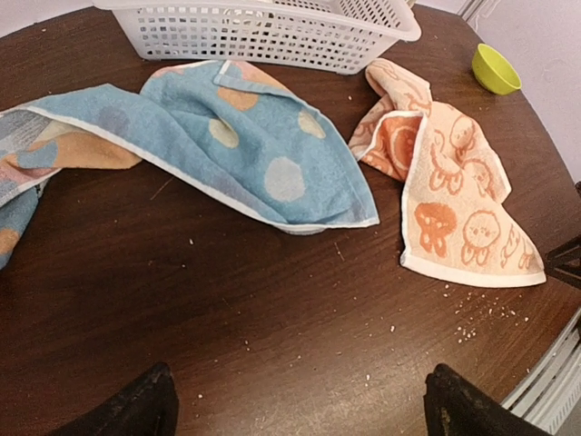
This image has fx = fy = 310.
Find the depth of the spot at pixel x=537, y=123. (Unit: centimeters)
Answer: 50.1 cm from the camera.
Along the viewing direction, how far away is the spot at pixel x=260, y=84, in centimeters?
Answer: About 30.1 cm.
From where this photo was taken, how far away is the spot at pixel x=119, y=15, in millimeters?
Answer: I'd say 207 mm.
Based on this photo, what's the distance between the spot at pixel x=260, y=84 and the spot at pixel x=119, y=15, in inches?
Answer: Straight line: 6.5 in.
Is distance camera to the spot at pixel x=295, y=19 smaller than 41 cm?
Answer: yes
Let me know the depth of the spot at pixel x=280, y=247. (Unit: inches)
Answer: 10.3 in, roughly.
